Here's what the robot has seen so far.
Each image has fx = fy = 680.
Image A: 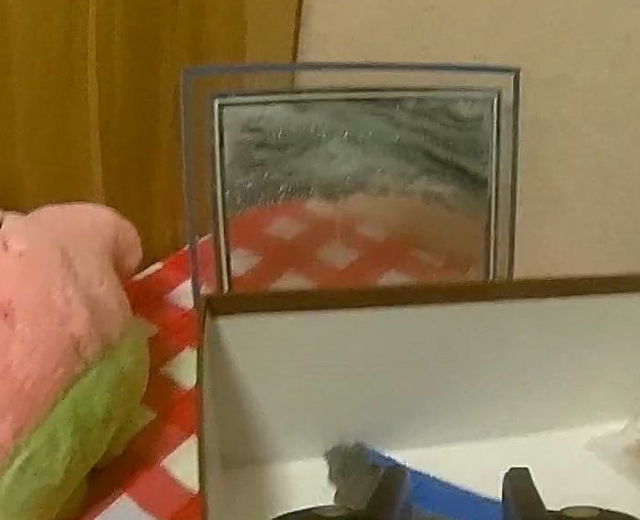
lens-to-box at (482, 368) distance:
0.340 meters
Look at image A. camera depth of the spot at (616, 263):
0.461 meters
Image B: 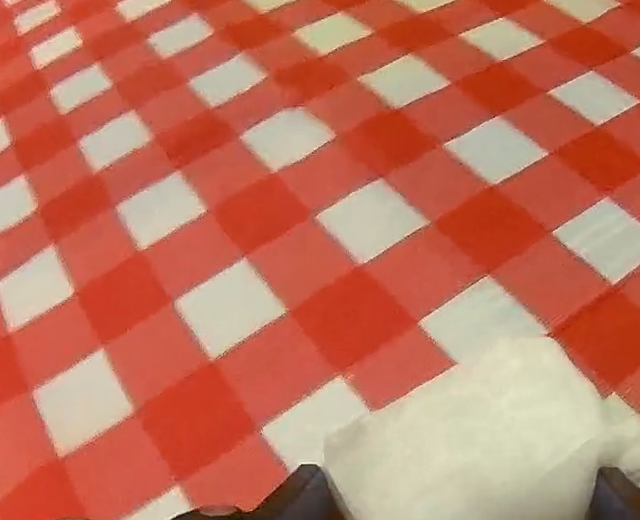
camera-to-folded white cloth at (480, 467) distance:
0.134 meters
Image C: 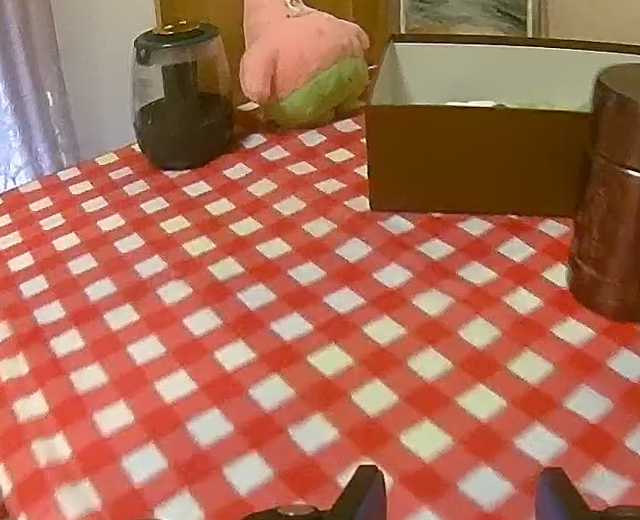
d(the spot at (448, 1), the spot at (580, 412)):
0.667 meters
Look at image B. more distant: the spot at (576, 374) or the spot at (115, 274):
the spot at (115, 274)
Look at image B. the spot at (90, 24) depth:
0.352 meters
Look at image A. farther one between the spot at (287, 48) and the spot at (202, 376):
the spot at (287, 48)
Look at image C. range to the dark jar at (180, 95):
0.782 meters
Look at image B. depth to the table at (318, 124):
0.261 meters
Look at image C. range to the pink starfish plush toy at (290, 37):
0.820 meters
